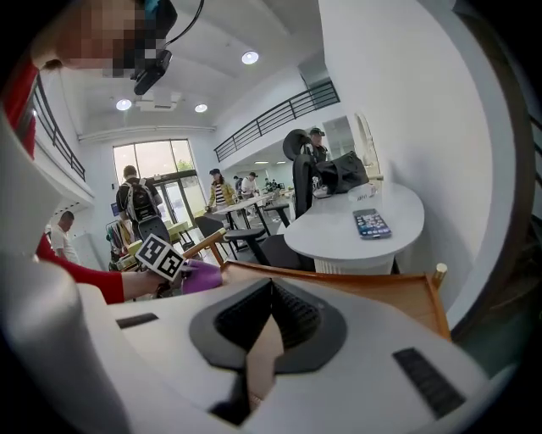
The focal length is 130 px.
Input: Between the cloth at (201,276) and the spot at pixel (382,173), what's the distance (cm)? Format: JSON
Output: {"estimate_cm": 159}
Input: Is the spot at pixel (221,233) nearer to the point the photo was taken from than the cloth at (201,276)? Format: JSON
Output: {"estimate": false}
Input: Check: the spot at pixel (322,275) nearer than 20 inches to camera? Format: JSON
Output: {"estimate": true}
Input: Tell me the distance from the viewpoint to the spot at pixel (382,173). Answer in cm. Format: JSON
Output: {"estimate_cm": 101}
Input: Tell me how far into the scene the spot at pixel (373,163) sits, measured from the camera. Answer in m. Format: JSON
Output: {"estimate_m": 1.11}
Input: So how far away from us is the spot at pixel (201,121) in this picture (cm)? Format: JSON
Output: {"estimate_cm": 461}
